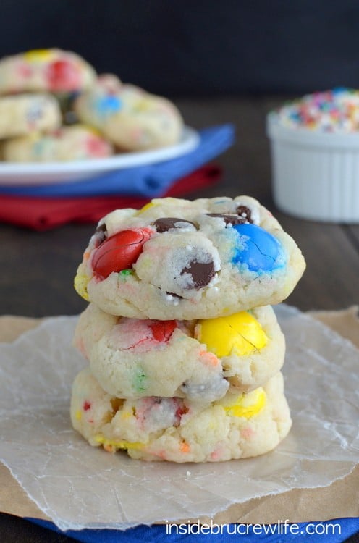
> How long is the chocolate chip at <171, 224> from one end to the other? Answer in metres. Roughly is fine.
0.01 m
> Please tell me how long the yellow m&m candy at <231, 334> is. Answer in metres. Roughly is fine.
0.02 m
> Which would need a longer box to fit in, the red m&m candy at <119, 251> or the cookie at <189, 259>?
the cookie
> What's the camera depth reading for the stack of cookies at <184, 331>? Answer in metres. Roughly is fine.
0.30 m
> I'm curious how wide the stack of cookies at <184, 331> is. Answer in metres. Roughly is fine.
0.05 m
